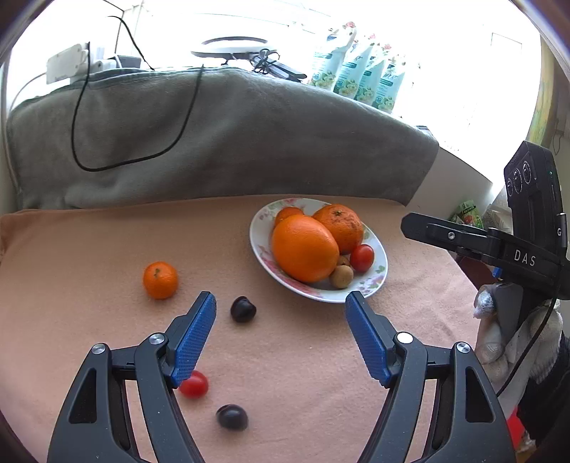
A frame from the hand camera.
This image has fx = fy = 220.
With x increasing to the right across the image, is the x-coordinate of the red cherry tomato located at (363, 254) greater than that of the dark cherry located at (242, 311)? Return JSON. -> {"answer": "yes"}
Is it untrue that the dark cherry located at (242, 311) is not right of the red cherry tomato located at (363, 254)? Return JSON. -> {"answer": "no"}
